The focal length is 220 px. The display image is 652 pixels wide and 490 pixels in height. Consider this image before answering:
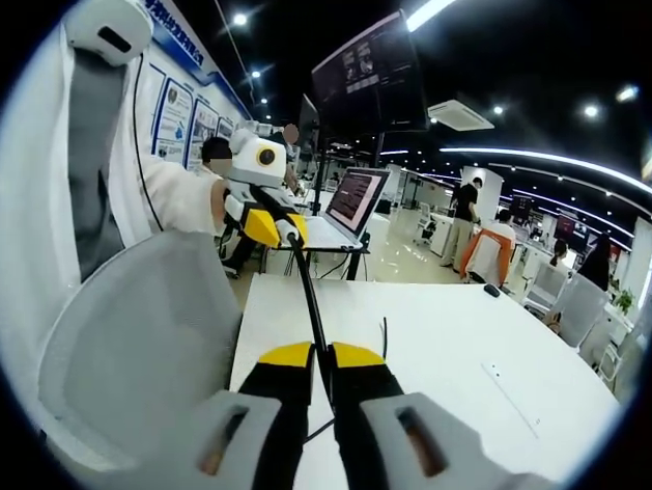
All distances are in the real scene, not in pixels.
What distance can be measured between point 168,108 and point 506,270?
4.169 m

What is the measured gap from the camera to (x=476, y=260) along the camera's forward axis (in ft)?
7.663

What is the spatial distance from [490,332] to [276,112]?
5211mm

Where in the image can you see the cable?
(309, 297)

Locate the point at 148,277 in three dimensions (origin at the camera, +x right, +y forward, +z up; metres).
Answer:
(-0.251, 0.231, -0.046)

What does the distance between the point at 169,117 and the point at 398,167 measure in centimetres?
486.4

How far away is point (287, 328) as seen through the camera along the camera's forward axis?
468 millimetres

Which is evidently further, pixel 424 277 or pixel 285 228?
pixel 424 277

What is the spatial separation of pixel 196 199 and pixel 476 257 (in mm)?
2985

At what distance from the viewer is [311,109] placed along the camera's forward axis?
1330 millimetres

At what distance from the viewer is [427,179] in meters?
4.942

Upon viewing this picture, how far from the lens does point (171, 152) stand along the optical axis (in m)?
1.721

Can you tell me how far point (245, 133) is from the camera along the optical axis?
0.862 feet

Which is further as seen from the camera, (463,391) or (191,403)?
(463,391)

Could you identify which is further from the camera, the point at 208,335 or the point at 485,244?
the point at 485,244

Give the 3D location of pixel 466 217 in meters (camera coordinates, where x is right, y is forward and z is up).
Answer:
(2.229, 2.917, 0.435)

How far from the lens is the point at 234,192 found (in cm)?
23.5

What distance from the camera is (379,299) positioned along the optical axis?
0.665m
